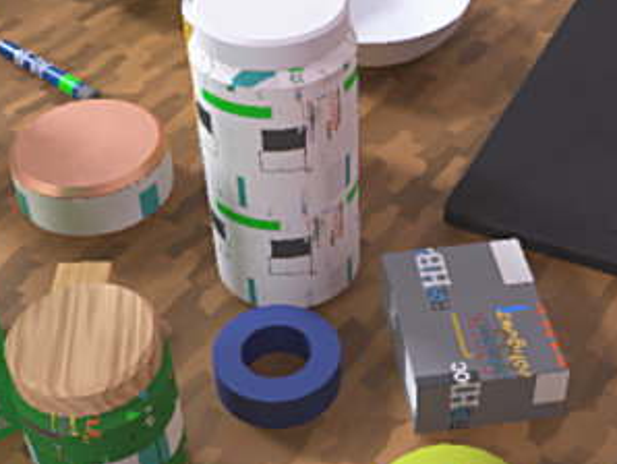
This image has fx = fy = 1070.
Question: Check whether the jar seen at (278, 129) lies at a greater depth than the marker seen at (42, 69).
Answer: no

Question: Is point (174, 421) more remote from the camera than point (241, 307)?
Answer: no

Question: From the camera, how far is point (382, 129)?
Answer: 63.1 cm

Question: Judge whether point (158, 297) lies more than 130 cm away from the camera.
Answer: no

